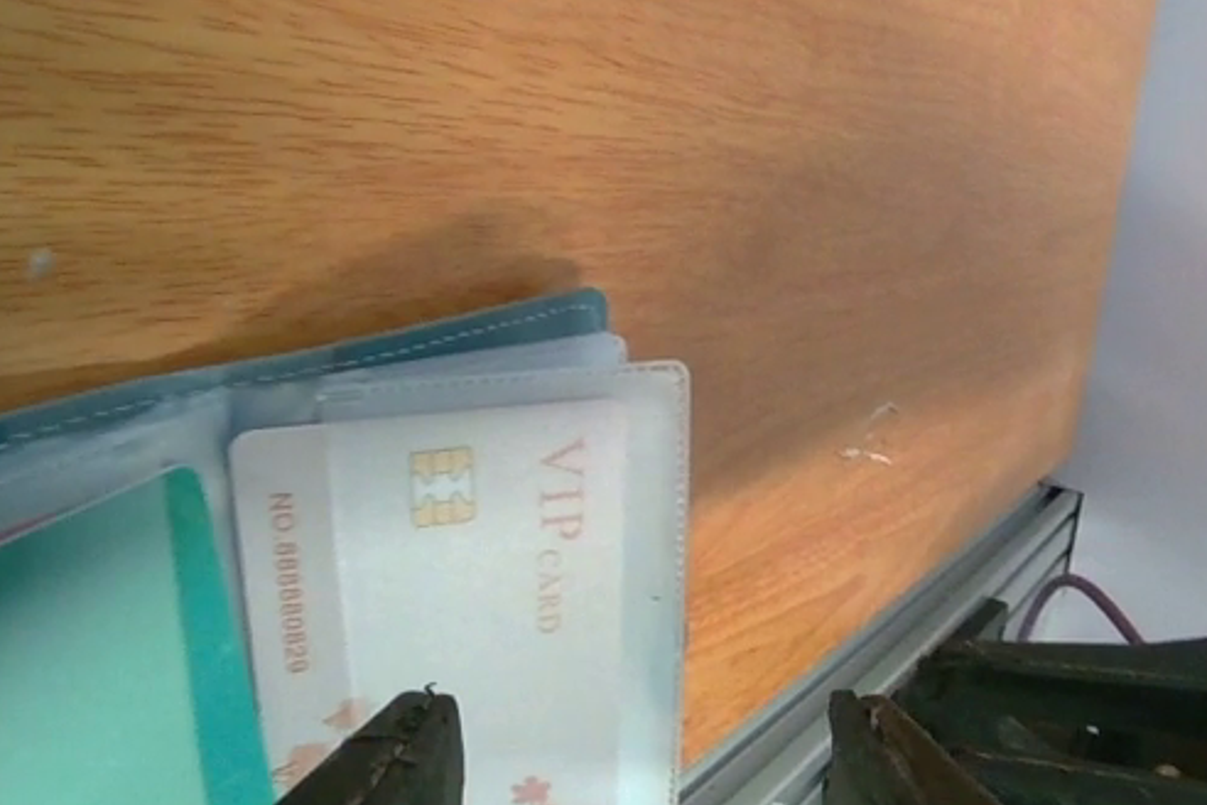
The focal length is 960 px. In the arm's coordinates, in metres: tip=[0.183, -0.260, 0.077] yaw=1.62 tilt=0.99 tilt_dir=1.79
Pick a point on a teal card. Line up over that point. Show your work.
Teal card: at (65, 671)
Where the gripper would land: (284, 588)
Offset right in the picture: about -0.028 m
Offset up in the picture: about 0.002 m
Picture right, in the arm's axes = (cos(yaw), sin(yaw)) = (cos(1.62), sin(1.62)) = (-0.049, 0.999)
Picture up, in the arm's axes = (-sin(yaw), cos(yaw)) = (-0.999, -0.049)
Move = offset right * picture right + offset up * picture up = -0.028 * (-0.049, 0.999) + 0.002 * (-0.999, -0.049) = (-0.001, -0.028) m
New position = tip + move = (0.183, -0.260) + (-0.001, -0.028) = (0.182, -0.288) m
Distance to move = sqrt((-0.001)^2 + (-0.028)^2) = 0.028 m
Lined up already (within 0.02 m)? 0.028 >= 0.02, so no
